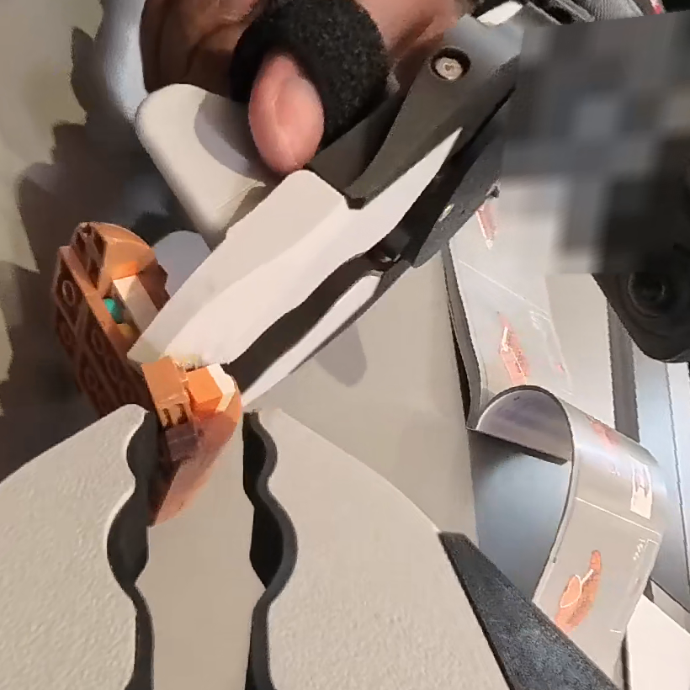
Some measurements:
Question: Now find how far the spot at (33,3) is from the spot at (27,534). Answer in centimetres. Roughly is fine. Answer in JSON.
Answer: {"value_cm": 21}

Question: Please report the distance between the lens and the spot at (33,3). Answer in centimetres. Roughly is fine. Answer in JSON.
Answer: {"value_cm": 23}

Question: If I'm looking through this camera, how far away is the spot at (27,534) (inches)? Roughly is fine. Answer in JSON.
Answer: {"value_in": 3}

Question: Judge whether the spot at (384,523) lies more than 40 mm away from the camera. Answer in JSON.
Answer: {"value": true}

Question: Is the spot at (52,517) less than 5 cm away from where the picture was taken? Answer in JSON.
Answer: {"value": false}

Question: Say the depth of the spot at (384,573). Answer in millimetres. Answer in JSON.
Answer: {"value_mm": 87}

